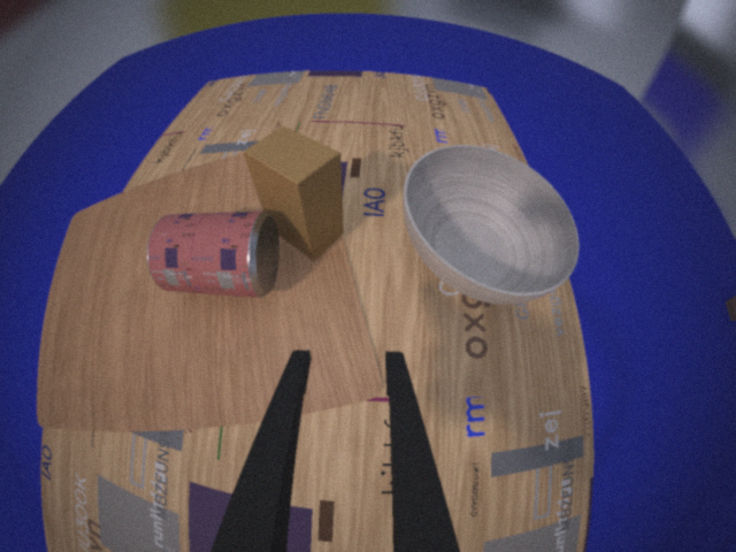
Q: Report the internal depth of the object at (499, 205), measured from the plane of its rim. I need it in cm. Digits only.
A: 7.1
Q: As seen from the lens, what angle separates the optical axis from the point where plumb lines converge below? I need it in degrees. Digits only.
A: 28
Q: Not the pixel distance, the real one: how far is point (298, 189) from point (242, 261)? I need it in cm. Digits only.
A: 6.9
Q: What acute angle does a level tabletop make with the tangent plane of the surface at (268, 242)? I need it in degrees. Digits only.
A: 90
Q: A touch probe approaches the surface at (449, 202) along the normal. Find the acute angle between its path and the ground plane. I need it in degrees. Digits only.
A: 46
